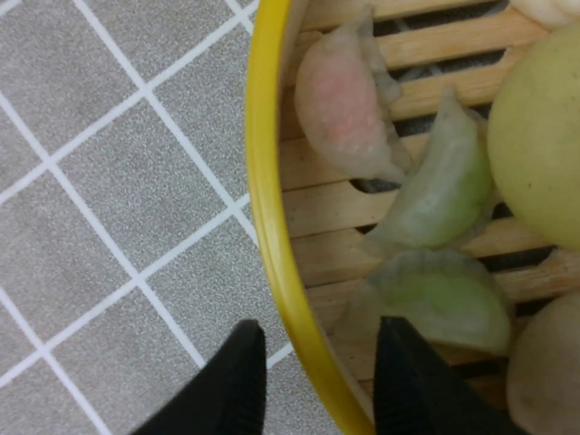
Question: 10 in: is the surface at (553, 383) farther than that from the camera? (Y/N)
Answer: N

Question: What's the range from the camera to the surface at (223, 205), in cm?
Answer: The surface at (223, 205) sits about 17.7 cm away.

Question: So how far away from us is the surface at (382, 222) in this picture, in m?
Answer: About 0.146 m from the camera.

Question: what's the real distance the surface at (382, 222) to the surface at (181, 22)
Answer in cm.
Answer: My estimate is 9.2 cm.

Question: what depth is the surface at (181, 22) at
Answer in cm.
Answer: 17.6 cm from the camera.

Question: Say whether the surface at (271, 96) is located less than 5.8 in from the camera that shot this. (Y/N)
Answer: Y

